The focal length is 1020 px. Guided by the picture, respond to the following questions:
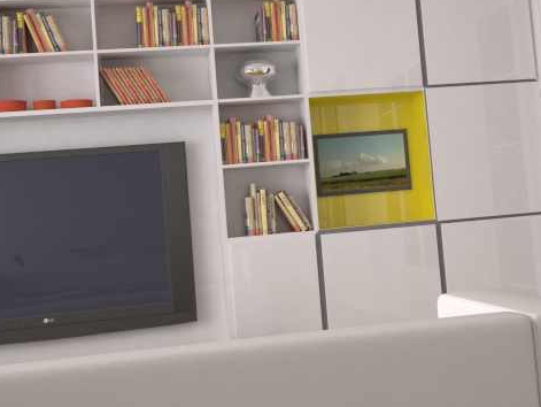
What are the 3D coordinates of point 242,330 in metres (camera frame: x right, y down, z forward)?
(-0.15, 0.72, 5.99)

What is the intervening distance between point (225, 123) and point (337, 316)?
4.46 ft

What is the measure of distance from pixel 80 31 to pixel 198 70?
0.73 m

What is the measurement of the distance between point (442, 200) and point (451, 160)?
253 millimetres

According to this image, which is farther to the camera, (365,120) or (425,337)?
(365,120)

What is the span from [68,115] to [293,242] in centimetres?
150

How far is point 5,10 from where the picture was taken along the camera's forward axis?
617cm

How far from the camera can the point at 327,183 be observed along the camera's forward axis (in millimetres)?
6368

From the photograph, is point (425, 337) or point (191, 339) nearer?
point (425, 337)

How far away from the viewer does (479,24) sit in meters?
6.20

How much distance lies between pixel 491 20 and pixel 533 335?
4274 mm

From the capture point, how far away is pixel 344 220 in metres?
6.38

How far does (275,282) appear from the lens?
6022 millimetres

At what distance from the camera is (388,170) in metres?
6.41

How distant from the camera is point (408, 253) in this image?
6.12 m

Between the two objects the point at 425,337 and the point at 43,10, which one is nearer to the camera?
the point at 425,337

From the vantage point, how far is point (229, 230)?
20.7 ft

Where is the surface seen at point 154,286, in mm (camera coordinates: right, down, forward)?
(-675, 483, 6163)

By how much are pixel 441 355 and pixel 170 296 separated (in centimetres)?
406

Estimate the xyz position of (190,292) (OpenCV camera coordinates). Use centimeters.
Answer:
(-47, 52, 618)

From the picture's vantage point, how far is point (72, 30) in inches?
245
